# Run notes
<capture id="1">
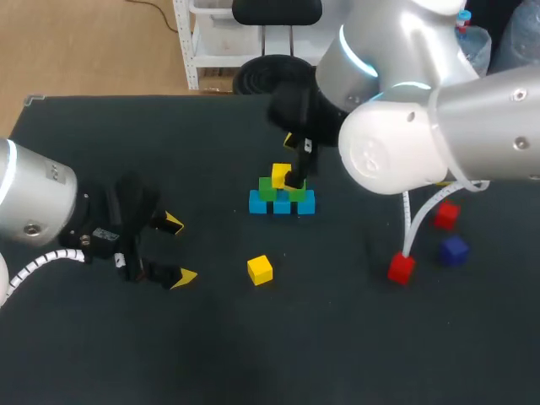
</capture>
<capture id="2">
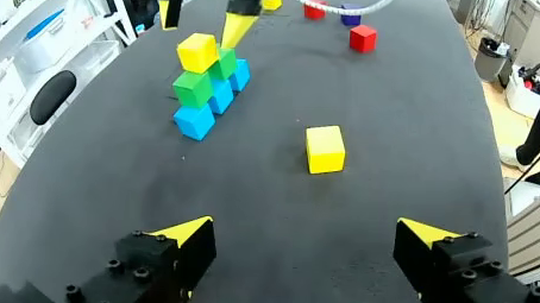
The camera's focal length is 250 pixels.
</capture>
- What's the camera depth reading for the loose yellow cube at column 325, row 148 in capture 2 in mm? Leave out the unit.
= 210
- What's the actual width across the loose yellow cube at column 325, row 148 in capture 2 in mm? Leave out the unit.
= 32
